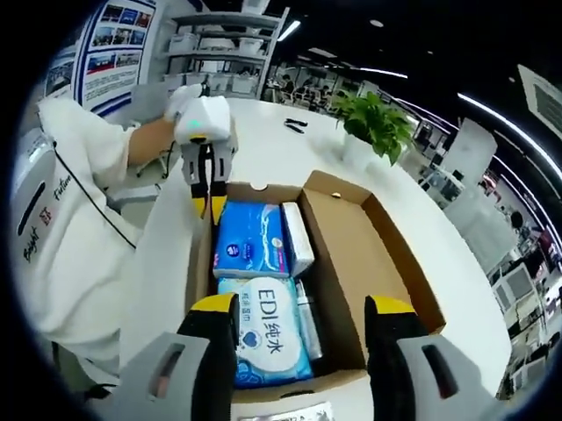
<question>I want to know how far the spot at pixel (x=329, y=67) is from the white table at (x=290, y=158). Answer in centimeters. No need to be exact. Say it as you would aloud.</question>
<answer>five hundred fifty-five centimetres</answer>
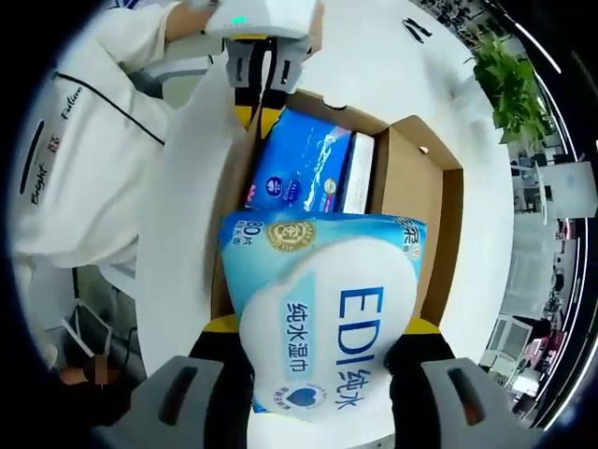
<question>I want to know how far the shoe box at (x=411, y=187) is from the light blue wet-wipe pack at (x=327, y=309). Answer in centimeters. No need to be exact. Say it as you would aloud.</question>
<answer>twenty-two centimetres</answer>
